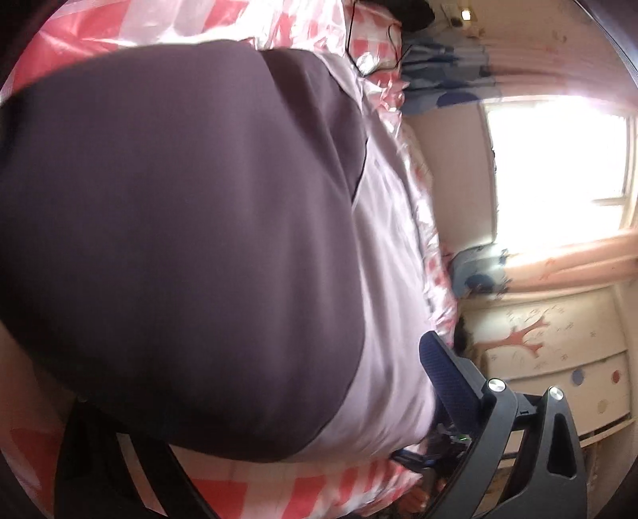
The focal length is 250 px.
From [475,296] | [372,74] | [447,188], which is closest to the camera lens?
[372,74]

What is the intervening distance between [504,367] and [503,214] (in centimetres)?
112.7

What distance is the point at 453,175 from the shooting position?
1160 mm

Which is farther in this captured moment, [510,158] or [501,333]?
[501,333]

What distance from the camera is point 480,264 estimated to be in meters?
1.380

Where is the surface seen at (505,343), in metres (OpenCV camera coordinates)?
(1.484, 0.607, 1.474)

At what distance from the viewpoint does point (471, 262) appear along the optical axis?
1394mm

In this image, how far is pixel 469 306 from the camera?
1.823 meters

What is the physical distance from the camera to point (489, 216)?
1282 mm

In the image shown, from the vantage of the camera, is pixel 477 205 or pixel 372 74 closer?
pixel 372 74

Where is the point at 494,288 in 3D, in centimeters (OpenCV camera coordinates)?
(126.3, 15.5, 143.9)

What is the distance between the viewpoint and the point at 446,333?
46.37 inches

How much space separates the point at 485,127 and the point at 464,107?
0.163m

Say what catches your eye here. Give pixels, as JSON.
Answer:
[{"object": "painted dresser", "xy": [558, 359]}, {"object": "bright window", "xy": [558, 171]}, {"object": "black cable", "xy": [350, 33]}]

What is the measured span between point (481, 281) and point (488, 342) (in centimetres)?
55.8

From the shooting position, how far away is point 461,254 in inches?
58.31

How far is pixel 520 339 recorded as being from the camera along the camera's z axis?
1403mm

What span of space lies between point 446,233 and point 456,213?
0.574ft
